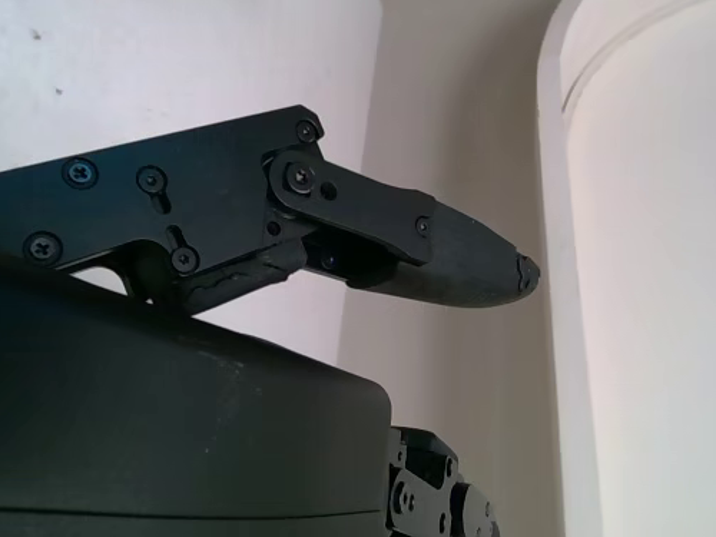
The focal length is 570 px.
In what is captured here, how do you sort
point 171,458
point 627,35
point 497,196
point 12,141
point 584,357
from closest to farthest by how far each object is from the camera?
point 171,458
point 12,141
point 584,357
point 497,196
point 627,35

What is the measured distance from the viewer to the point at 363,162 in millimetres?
878

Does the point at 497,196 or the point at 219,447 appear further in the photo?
the point at 497,196

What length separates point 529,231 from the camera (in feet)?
2.69

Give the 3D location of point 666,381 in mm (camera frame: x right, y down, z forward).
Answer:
(393, 144, 728)

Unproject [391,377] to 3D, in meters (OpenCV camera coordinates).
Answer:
(0.044, 0.143, 0.749)

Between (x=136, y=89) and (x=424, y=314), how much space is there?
1.750 feet

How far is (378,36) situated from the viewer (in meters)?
0.96

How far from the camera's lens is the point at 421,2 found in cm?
99.3

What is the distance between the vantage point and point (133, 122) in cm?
32.0

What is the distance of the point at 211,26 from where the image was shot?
1.326 ft

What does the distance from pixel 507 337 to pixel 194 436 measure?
0.73 meters

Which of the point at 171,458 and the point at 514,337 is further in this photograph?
the point at 514,337

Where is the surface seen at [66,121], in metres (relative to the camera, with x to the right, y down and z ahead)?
(-0.143, -0.072, 0.269)

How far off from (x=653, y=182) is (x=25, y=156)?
0.86 meters

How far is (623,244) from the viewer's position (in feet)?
2.69

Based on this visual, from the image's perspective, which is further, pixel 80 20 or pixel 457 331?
pixel 457 331

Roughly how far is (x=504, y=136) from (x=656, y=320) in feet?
1.13

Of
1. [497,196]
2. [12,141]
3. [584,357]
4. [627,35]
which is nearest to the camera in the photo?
[12,141]

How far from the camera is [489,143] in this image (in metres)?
0.88

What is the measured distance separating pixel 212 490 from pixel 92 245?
0.03 meters

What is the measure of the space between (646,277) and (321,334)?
1.526ft

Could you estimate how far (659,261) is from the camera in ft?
2.62
